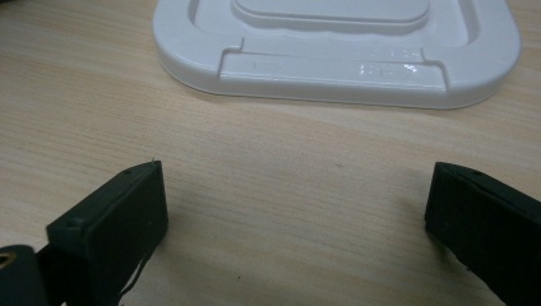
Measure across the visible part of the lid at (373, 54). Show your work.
Physical span ≈ 15.6 cm
Edge pixels: (158, 54), (519, 54)
Apparent span = 519 − 158 = 361 px
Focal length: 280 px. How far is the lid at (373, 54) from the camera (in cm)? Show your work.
Depth = focal length × physical span ÷ apparent span = 280 × 15.6 ÷ 361 = 12.1 cm
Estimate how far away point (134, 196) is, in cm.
6.7
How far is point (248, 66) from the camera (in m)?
0.116
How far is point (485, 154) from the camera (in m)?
0.110
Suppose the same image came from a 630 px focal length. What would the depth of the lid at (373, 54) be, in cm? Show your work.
Depth = focal length × physical span ÷ apparent span = 630 × 15.6 ÷ 361 = 27.2 cm
